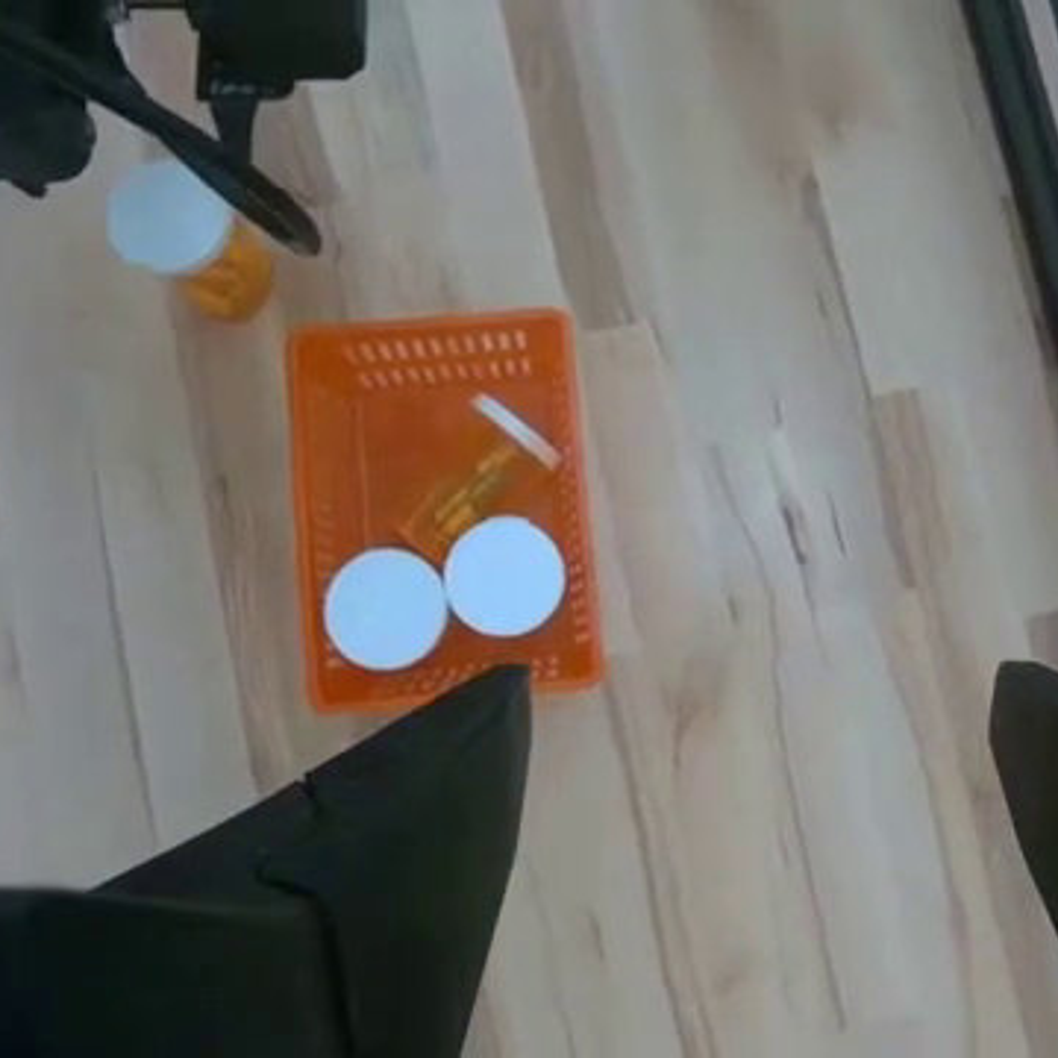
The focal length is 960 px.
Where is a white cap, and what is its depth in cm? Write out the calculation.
Position in the image: (171, 218)
Opposite edges: (122, 180), (205, 263)
Apparent span = √((205 − 122)² + (263 − 180)²) = 117 px
Physical span ≈ 4.7 cm
Depth = focal length × physical span / apparent span = 960 × 4.7 / 117 = 38.6 cm
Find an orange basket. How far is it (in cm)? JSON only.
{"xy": [386, 377], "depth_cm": 41.4}
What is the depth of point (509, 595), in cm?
36.1
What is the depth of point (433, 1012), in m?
0.077
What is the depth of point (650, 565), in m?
0.434
